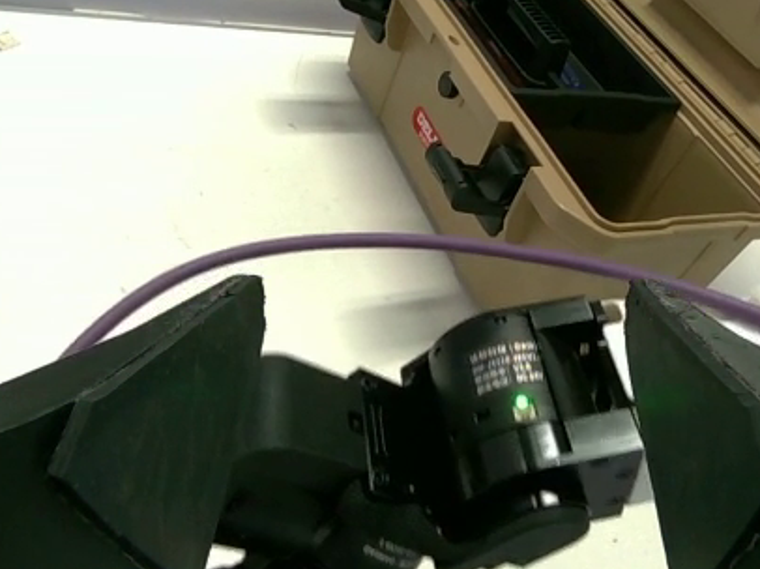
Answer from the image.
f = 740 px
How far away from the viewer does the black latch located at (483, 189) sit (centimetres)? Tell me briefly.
Looks like 54.9 centimetres.

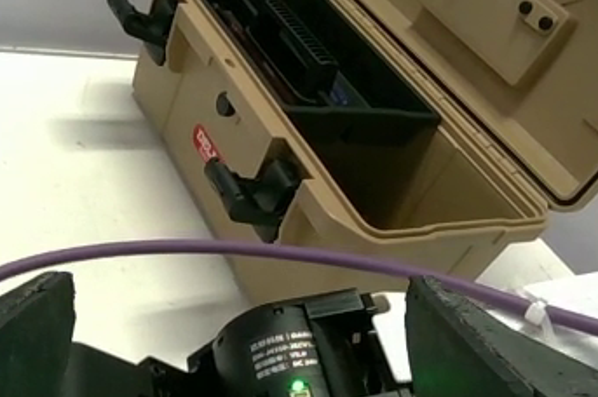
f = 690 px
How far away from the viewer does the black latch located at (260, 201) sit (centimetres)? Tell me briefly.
Looks like 54.8 centimetres.

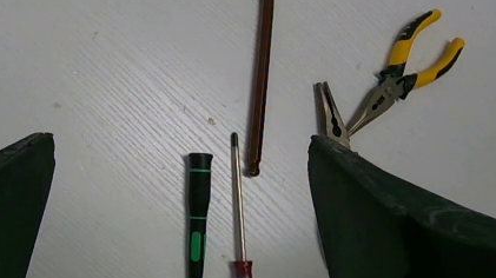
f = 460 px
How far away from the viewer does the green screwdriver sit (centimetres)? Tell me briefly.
Looks like 35.1 centimetres.

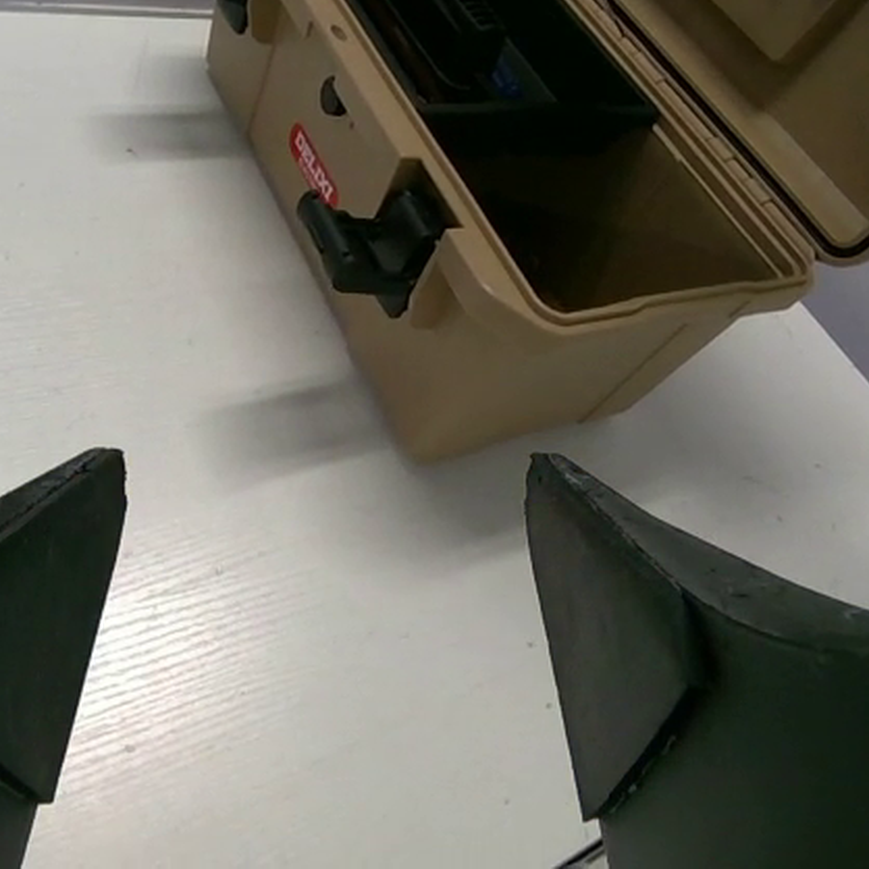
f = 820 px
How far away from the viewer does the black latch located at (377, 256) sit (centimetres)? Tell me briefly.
Looks like 43.1 centimetres.

